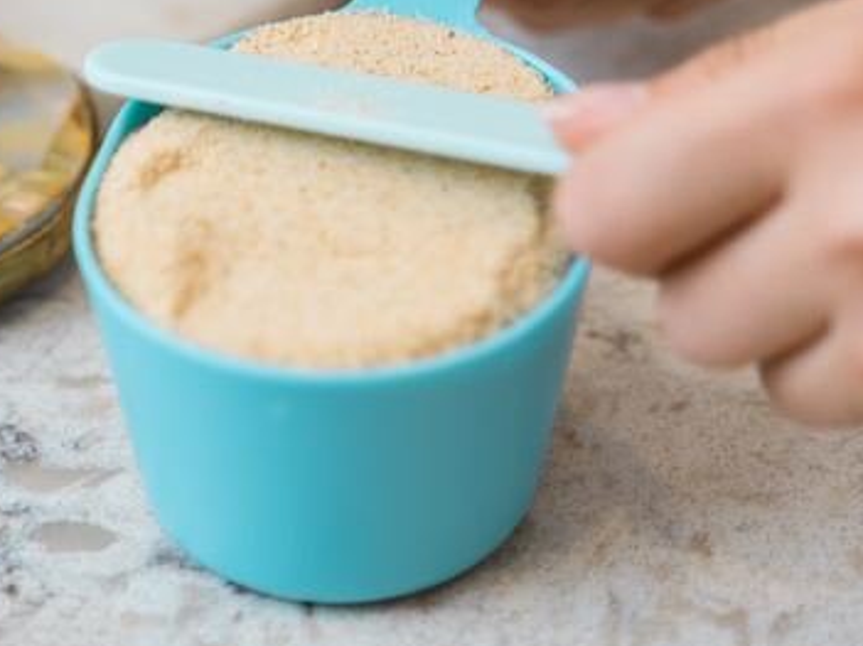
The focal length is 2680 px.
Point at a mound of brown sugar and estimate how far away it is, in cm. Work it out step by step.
Pixel: (330, 214)
Endpoints: (99, 239), (547, 195)
Apparent size = √((547 − 99)² + (239 − 195)²) = 450 px
Real size ≈ 7.1 cm
Depth = focal length × real size / apparent size = 2680 × 7.1 / 450 = 42.3 cm
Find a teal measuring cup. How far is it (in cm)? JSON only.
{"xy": [355, 431], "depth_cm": 41.0}
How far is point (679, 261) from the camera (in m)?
0.416
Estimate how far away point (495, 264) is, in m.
0.418
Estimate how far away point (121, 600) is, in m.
0.448
